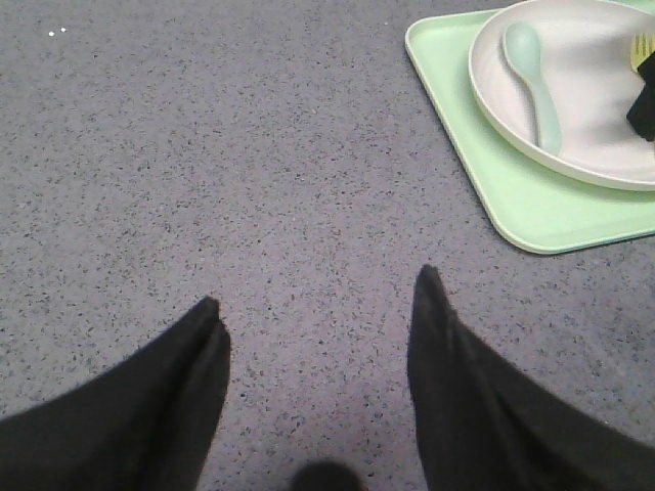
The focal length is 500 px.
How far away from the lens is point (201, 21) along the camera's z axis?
0.498 m

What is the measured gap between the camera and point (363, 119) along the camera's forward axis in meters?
0.424

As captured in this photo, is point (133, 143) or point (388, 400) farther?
point (133, 143)

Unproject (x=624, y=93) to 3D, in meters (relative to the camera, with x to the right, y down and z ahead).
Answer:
(0.260, -0.113, 0.444)

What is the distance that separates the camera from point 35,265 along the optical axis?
0.340m

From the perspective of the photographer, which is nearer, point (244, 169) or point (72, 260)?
point (72, 260)

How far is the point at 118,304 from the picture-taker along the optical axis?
12.80 inches

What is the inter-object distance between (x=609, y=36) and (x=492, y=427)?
527 mm

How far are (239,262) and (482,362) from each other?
0.889 ft

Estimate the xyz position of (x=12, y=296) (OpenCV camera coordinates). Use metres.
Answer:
(-0.204, 0.047, 0.327)

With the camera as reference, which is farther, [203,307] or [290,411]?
[290,411]

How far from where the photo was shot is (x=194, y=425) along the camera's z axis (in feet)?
0.299

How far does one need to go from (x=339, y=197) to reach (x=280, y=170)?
2.07 inches

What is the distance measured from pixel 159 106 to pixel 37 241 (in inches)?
5.84

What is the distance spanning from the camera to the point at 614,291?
1.099ft

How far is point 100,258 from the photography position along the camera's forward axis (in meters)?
0.344

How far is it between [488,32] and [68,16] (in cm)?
40.9

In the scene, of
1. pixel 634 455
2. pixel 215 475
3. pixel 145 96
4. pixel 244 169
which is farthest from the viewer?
pixel 145 96

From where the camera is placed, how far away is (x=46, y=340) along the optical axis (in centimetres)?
31.1

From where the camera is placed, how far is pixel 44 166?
0.390 m

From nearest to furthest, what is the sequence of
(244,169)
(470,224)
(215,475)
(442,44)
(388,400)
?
(215,475)
(388,400)
(470,224)
(244,169)
(442,44)

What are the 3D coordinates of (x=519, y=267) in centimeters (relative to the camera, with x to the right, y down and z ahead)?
(13.0, 3.1, 34.4)

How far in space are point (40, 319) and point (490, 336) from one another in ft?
0.928
